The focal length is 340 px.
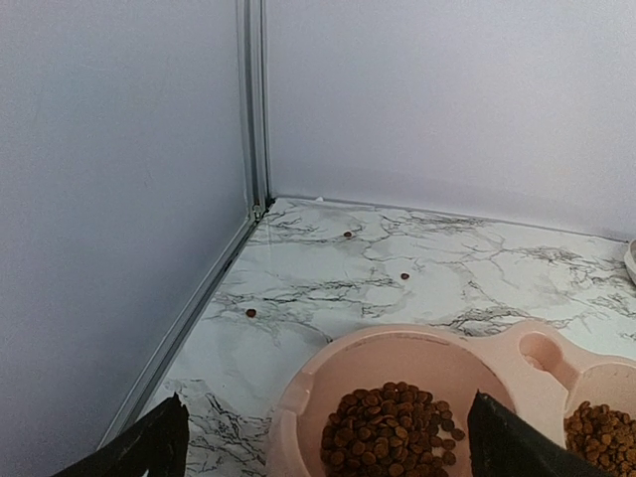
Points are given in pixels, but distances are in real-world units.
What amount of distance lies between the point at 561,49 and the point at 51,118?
55.1 cm

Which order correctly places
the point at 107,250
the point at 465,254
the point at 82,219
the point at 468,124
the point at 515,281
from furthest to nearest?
1. the point at 468,124
2. the point at 465,254
3. the point at 515,281
4. the point at 107,250
5. the point at 82,219

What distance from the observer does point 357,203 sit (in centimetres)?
48.1

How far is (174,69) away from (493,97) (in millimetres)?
389

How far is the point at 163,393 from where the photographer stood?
212 millimetres

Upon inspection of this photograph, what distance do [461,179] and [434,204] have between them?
0.180 ft

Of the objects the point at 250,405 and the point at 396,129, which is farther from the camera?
the point at 396,129

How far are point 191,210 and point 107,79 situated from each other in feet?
0.561

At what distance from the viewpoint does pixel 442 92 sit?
15.58 inches

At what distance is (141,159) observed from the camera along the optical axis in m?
0.249

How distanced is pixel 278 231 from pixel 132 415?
0.859ft

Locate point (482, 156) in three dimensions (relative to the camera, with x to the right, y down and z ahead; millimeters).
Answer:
(224, -126, 429)

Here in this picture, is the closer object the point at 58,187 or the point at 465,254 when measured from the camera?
the point at 58,187

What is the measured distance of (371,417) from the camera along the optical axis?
0.189 meters

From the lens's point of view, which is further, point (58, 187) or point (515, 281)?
point (515, 281)

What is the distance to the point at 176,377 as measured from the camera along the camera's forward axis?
226mm

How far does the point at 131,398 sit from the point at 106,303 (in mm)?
83

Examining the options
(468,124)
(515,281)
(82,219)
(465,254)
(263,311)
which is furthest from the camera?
(468,124)

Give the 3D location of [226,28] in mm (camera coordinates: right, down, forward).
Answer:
(-123, -270, 346)

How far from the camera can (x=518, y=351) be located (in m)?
0.186

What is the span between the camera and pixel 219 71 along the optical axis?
35.1cm

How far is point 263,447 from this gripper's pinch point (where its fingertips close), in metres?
0.125

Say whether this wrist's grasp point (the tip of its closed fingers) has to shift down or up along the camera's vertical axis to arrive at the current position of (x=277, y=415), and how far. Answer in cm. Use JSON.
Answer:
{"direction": "down", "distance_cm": 4.0}

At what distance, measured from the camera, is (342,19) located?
36.9 cm

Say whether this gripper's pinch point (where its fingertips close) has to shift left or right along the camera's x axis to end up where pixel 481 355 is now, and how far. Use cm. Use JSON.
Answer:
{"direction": "right", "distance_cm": 9.6}

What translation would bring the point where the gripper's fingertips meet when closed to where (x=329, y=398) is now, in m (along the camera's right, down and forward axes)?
(0.002, 0.043, 0.102)

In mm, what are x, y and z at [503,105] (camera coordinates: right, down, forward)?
(243, -190, 385)
